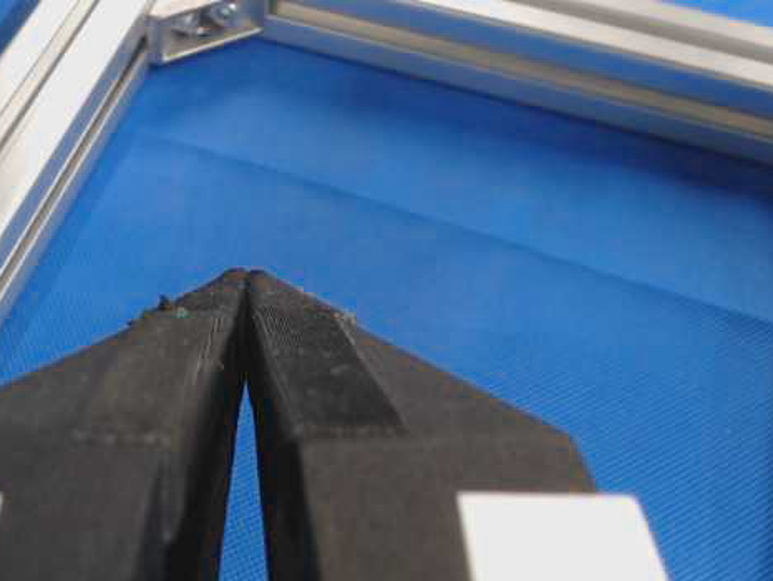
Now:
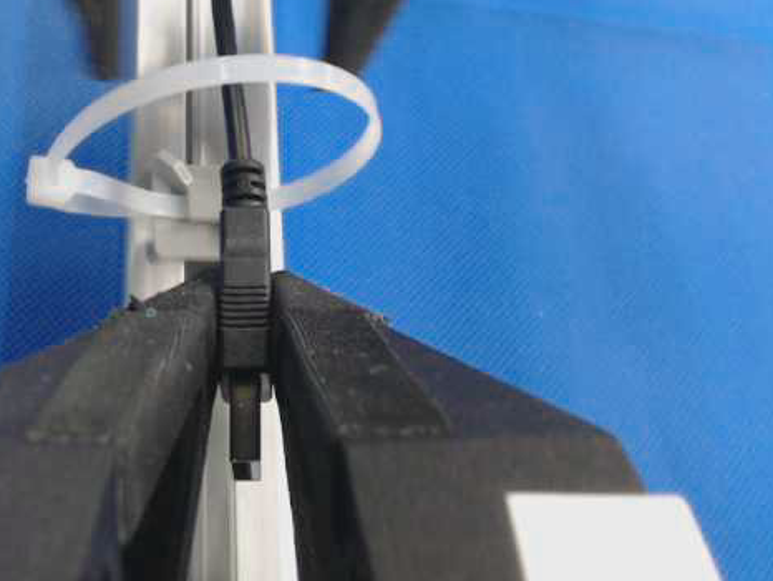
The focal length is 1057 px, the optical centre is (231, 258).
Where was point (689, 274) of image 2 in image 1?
out of view
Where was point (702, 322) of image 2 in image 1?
out of view
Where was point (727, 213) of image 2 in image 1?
out of view
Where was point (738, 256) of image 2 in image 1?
out of view
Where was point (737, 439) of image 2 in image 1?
out of view
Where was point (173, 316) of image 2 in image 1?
on the gripper
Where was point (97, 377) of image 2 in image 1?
on the gripper
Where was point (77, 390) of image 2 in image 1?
on the gripper
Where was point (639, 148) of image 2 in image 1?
out of view
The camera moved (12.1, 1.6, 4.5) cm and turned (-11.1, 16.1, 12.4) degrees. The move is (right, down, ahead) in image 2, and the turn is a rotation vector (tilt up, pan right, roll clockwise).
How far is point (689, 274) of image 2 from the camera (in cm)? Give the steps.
Same point in image 1: out of view, so can't triangulate
Estimated depth ≈ 24.1 cm
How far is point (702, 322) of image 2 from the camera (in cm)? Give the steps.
Same point in image 1: out of view, so can't triangulate
Estimated depth ≈ 23.5 cm
